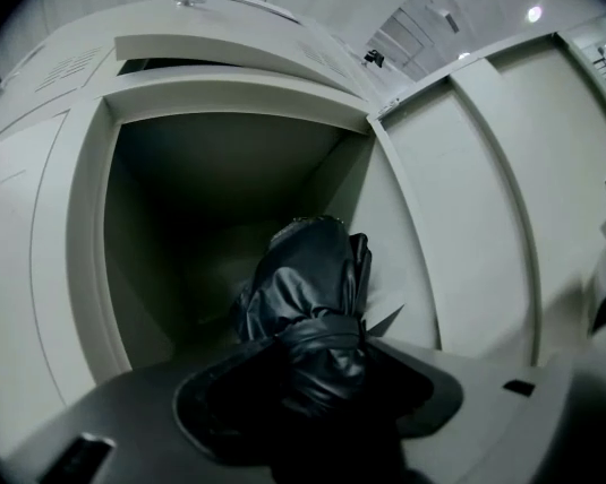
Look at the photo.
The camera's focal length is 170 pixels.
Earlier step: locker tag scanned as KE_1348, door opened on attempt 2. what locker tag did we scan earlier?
The scanned locker tag was KE_1348.

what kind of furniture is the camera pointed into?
An open metal cabinet or locker.

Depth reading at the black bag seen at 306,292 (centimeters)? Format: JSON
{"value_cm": 10.4}

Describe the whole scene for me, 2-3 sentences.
The view looks into a pale metal cabinet whose door is swung open to the right, and the inside is dark. A black, wrinkled, leather-like bundle with a band around it is at the opening, above a dark curved part in the foreground. Bright ceiling lights show at the top right.

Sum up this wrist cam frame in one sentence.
A shiny black item, bunched up and cinched with a band, is in front of an open, light-coloured metal cabinet with a dark interior.

